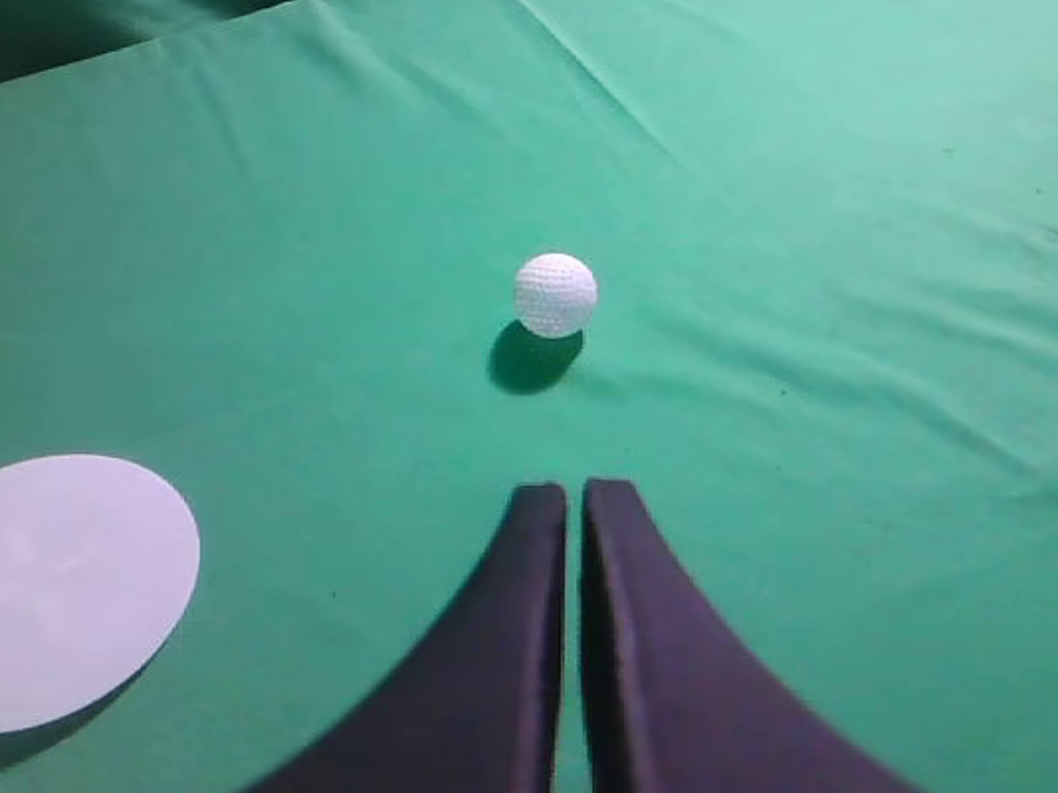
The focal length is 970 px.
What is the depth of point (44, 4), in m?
0.654
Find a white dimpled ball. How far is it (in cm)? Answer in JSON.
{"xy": [557, 294], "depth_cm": 43.7}
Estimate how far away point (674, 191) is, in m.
0.540
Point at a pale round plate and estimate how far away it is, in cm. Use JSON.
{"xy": [66, 556], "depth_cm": 38.8}
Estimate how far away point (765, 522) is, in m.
0.392
